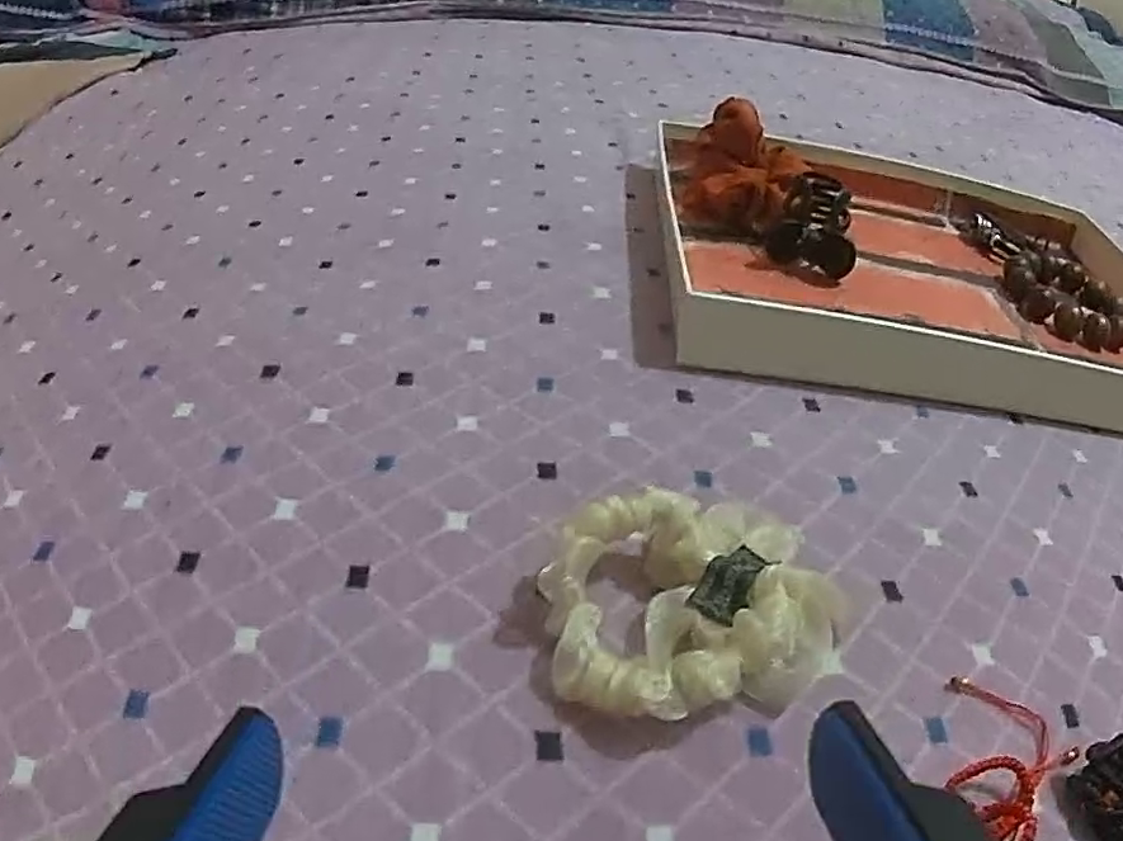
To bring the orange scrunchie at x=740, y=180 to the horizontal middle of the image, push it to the left.
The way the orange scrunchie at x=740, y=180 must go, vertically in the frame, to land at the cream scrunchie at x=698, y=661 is down.
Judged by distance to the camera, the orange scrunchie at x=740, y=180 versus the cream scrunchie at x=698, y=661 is farther.
